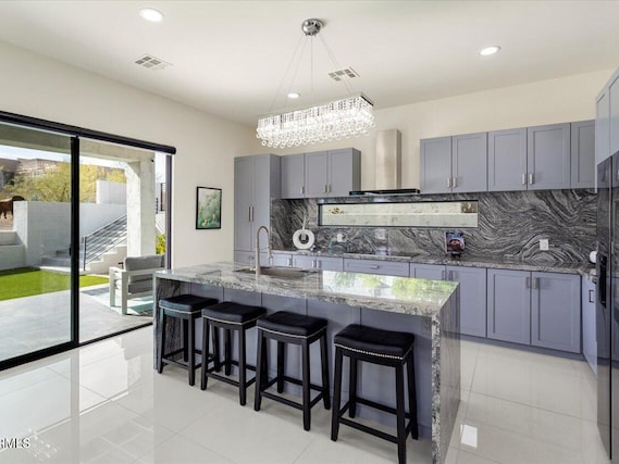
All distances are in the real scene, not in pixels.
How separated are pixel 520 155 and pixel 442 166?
0.83 metres

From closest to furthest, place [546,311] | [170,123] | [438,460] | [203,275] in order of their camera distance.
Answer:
[438,460]
[203,275]
[546,311]
[170,123]

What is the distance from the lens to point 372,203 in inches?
200

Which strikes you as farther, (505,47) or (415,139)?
(415,139)

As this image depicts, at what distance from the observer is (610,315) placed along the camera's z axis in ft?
6.30

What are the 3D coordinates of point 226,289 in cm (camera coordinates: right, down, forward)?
(-76, 53, 303)

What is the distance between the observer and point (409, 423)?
6.90 feet

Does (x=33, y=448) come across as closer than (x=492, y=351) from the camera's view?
Yes

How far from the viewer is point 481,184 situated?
4.04 meters

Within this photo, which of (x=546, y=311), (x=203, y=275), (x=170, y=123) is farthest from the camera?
(x=170, y=123)

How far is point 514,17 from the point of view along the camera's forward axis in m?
2.74

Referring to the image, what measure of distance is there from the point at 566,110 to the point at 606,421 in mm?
3333

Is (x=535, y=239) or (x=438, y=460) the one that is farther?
(x=535, y=239)

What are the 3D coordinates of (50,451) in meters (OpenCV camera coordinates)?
(-1.57, 1.33, 1.98)

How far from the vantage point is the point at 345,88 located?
4173 mm

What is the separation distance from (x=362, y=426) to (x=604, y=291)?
1.65m

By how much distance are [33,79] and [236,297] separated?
2903 mm

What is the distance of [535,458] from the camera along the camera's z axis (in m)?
2.03

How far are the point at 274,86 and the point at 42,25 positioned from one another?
7.44 ft

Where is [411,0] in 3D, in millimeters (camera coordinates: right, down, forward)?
(764, -1738, 2524)

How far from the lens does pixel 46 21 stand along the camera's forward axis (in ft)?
8.79

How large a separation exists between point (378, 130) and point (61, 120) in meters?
3.92

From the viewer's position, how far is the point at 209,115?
16.9 feet
